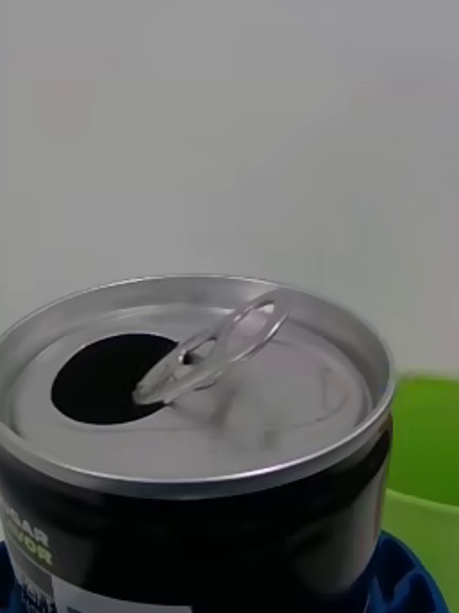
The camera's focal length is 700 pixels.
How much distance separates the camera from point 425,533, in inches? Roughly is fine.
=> 13 in.
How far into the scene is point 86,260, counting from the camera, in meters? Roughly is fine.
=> 0.35 m.
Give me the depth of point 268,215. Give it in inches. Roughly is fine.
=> 16 in.
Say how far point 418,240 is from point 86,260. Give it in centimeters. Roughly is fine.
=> 24 cm.
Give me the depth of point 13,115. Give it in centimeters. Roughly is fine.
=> 31 cm.
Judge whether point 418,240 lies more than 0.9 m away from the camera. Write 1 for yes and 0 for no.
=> 0
